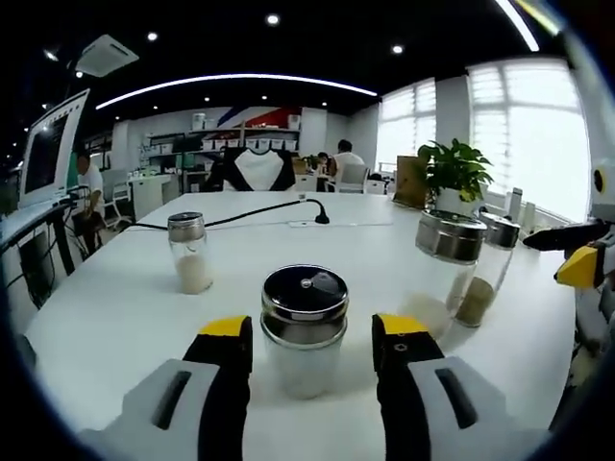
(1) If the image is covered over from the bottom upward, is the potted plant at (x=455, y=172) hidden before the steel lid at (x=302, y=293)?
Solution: no
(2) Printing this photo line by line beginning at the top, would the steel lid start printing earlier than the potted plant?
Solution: no
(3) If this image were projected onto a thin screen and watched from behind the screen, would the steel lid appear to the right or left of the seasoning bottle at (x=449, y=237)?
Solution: right
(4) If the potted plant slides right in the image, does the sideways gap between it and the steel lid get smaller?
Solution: no
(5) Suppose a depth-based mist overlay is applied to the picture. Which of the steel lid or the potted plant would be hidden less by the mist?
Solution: the steel lid
